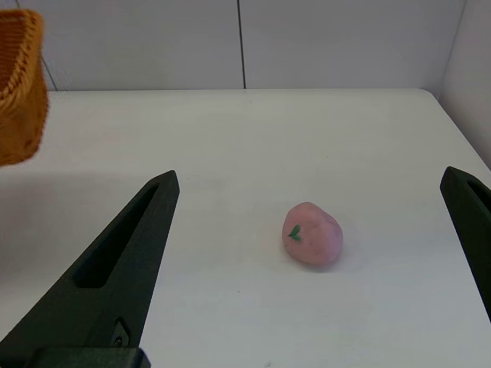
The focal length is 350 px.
Question: How far away from the viewer does the peach @ 312,233 sit? Tell me briefly.
Answer: The depth of the peach @ 312,233 is 33.2 cm.

Question: Judging by the image, how wide do you think the peach @ 312,233 is? Tell me briefly.
Answer: To grasp the peach @ 312,233, the gripper must open about 6.5 cm.

